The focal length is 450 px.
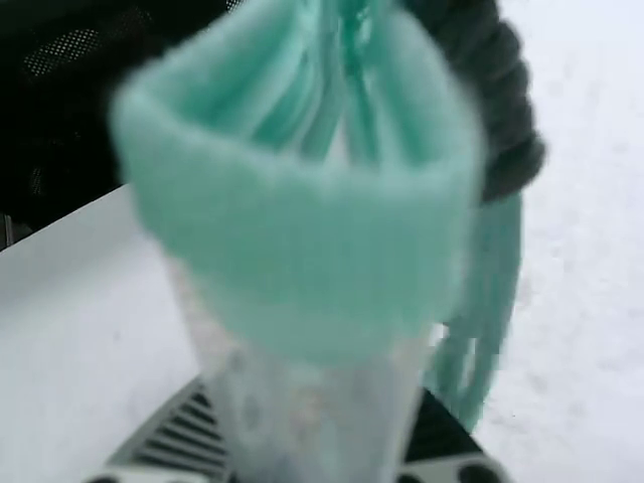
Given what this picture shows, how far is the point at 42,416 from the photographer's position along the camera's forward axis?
30.9 centimetres

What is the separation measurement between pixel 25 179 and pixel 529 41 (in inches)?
23.08

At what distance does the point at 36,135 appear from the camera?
1.578 ft

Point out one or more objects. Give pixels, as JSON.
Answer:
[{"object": "teal strap", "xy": [483, 303]}, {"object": "pouch", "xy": [303, 201]}]

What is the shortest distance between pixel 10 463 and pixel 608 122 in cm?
51.1

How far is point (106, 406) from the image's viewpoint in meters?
0.306

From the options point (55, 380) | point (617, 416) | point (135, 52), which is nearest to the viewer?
point (617, 416)

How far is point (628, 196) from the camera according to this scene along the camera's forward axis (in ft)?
1.066

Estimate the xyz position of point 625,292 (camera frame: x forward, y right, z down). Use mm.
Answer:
(275, 183, 29)

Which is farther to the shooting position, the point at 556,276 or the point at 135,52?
the point at 135,52

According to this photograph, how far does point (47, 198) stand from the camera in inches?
21.73

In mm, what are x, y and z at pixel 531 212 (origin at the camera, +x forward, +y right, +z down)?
(335, 154, -23)

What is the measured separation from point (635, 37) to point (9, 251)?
2.174ft

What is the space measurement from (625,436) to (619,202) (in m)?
0.171

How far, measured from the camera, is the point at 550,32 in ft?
1.647

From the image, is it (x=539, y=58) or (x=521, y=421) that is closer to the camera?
(x=521, y=421)

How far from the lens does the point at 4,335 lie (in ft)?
1.212

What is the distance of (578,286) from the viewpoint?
11.25 inches
